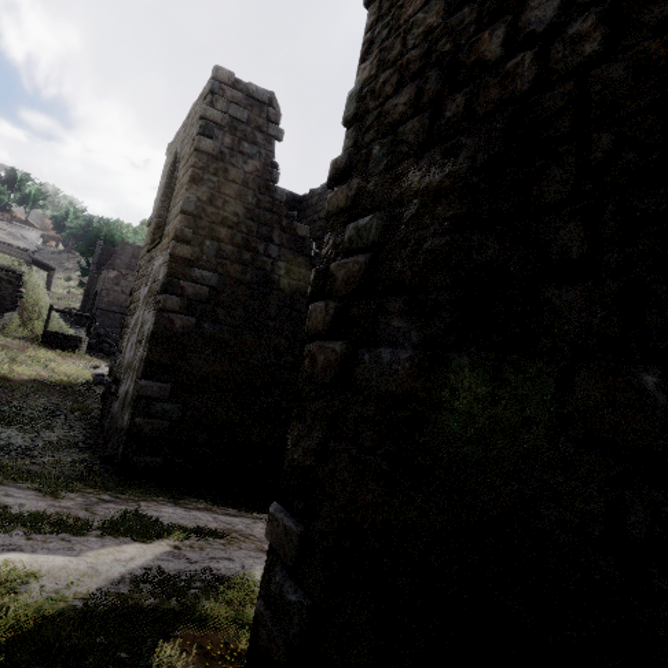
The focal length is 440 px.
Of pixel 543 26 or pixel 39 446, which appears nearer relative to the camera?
pixel 543 26

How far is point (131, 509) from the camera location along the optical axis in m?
7.91

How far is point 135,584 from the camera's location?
5543 millimetres

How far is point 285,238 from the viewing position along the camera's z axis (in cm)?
1228

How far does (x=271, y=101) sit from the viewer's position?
471 inches

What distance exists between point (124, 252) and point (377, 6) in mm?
47639

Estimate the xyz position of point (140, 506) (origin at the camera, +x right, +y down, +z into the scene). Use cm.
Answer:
(-322, 283, 756)

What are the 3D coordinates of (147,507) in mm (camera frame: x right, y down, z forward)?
(-3358, 3088, 8177)

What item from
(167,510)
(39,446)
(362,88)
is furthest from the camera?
(39,446)

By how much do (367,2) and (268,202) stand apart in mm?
7247

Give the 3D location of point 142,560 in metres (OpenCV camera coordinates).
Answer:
(-2.56, 2.98, 6.09)

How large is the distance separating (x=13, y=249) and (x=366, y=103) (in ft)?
155

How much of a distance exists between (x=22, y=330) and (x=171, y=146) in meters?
13.8

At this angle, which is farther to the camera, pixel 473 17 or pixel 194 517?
pixel 194 517

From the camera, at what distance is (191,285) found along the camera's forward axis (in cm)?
1091

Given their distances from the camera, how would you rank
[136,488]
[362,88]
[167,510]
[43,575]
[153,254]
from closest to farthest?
[362,88] → [43,575] → [167,510] → [136,488] → [153,254]

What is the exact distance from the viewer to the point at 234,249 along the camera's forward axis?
11.5 meters

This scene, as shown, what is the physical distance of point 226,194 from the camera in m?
11.4

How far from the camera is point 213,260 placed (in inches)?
442

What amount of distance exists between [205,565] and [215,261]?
23.5 feet

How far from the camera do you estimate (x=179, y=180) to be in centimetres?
1209

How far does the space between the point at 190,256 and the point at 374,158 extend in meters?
7.72

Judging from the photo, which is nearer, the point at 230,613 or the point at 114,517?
the point at 230,613
